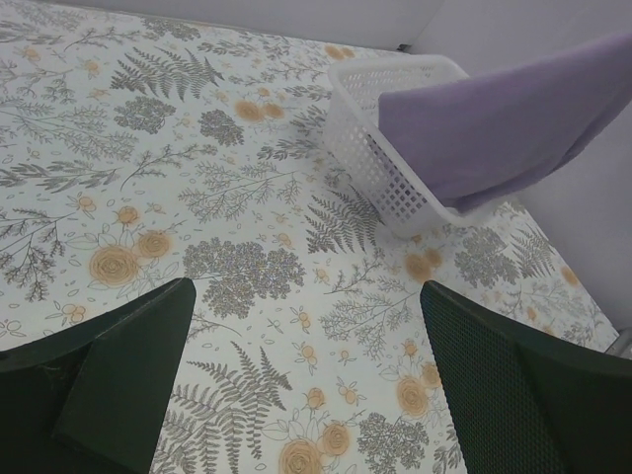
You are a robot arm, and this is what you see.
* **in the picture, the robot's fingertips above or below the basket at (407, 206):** below
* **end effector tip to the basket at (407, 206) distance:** 357 mm
